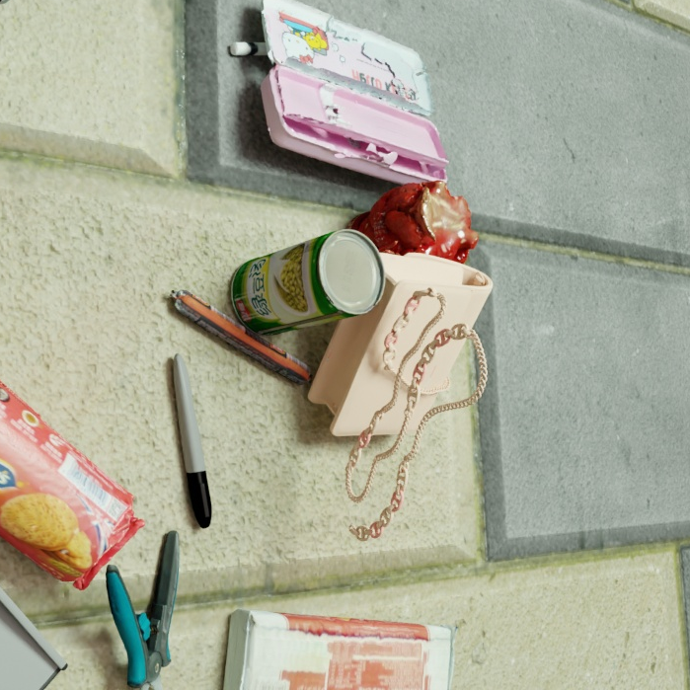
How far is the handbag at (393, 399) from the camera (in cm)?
72.4
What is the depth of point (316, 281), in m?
0.689
